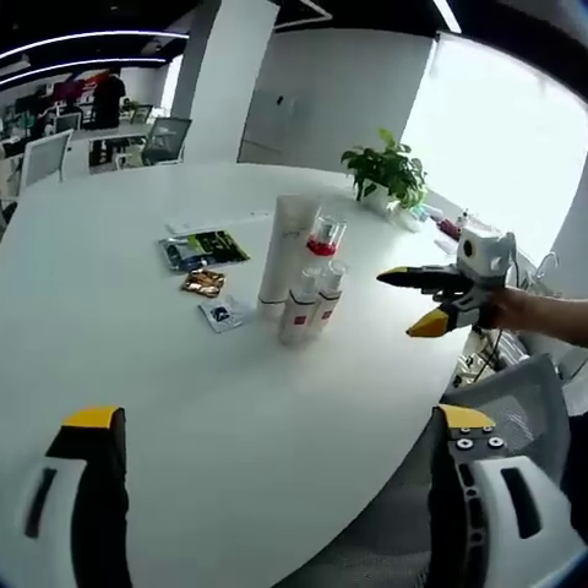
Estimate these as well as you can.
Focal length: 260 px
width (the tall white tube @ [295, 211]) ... 44 millimeters.
